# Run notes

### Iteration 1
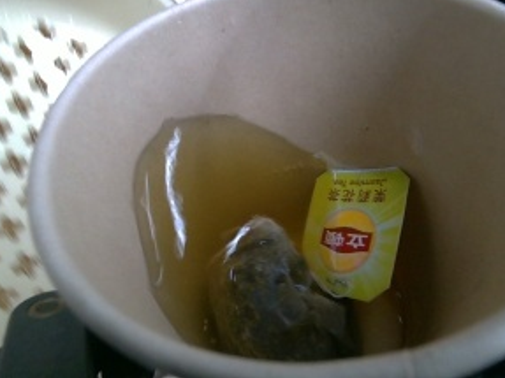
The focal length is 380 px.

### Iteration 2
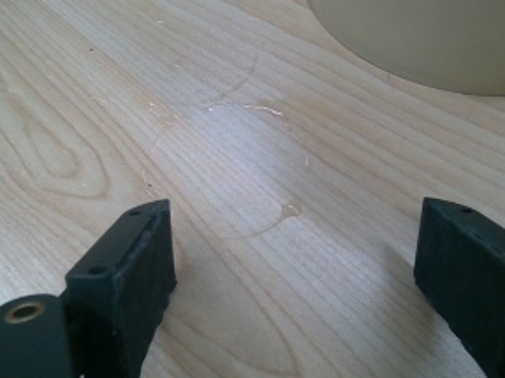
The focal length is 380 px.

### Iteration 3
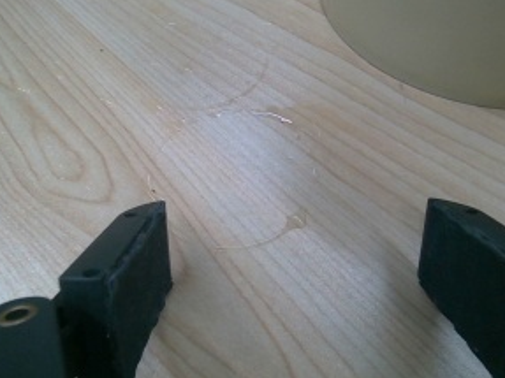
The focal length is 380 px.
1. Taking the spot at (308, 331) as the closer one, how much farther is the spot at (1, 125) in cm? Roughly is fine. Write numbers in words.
Four centimetres.
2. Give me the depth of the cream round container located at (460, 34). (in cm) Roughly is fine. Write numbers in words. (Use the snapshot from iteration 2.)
Twelve centimetres.
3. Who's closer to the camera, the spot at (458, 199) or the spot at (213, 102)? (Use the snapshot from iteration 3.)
The spot at (458, 199).
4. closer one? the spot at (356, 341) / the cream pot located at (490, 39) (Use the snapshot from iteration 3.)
The spot at (356, 341).
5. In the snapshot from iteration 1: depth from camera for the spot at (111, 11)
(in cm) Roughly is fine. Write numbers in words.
Twenty-seven centimetres.
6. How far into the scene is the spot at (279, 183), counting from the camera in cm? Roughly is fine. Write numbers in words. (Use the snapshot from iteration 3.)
Twelve centimetres.
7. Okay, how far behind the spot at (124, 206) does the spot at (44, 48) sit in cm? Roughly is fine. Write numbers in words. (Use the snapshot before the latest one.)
Four centimetres.
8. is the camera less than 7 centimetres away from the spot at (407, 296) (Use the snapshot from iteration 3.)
No.
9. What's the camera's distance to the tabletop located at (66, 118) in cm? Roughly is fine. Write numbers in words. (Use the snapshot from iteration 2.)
Fourteen centimetres.
